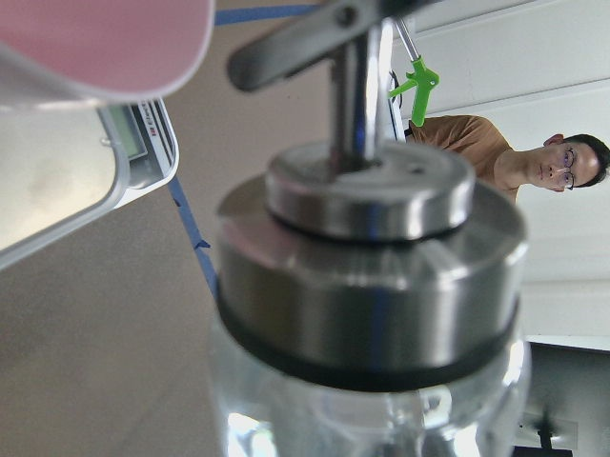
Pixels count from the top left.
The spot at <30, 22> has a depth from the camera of 4.6 inches.
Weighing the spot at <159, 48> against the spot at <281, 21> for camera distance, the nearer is the spot at <159, 48>.
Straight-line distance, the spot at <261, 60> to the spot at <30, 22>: 3.2 inches.
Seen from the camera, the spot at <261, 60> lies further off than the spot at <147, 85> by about 3.5 inches.
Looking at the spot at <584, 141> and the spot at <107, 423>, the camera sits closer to the spot at <107, 423>.
